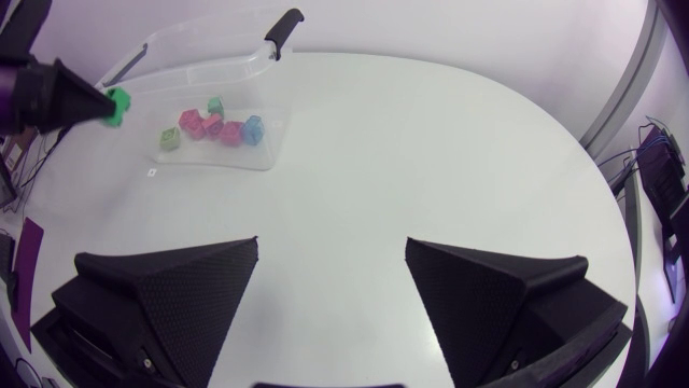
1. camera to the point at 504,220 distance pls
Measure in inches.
11.1
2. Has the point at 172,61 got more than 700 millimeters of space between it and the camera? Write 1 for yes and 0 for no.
0
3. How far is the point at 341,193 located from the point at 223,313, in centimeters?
24.7
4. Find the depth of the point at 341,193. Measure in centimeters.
31.0
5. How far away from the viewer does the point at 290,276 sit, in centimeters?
25.0
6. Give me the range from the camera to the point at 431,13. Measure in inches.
16.8
